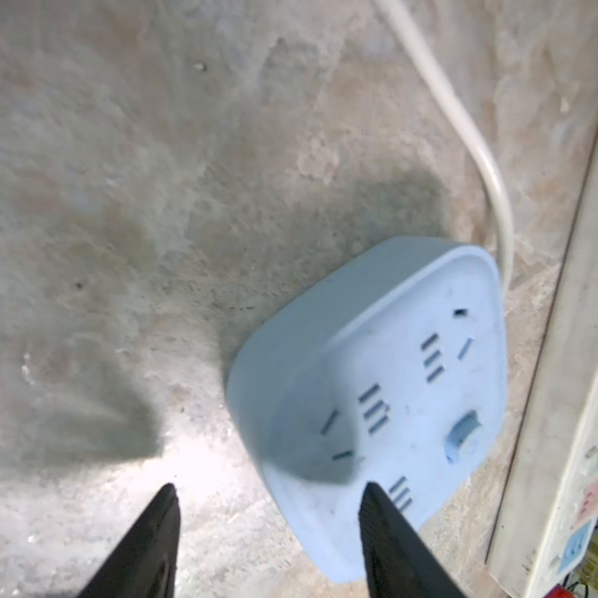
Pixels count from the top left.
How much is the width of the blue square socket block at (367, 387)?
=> 9.4 centimeters
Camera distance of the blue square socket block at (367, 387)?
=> 9.3 centimeters
